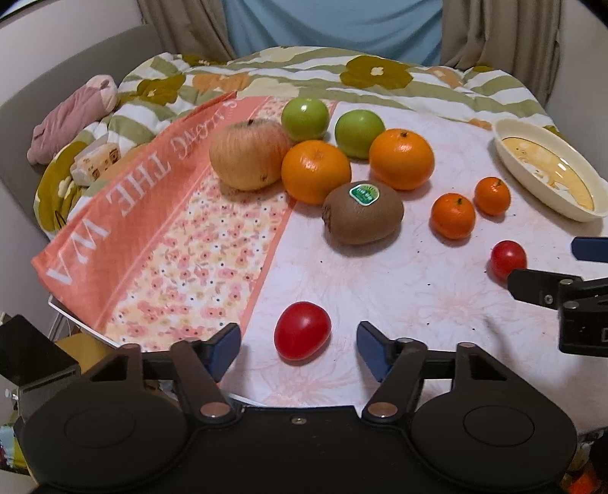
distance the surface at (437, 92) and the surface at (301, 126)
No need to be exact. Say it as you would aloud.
Seventy-one centimetres
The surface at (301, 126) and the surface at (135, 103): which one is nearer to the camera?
The surface at (301, 126)
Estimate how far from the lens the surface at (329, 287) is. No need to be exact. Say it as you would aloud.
Nineteen centimetres
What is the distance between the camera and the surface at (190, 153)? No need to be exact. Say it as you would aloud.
Twenty-nine centimetres
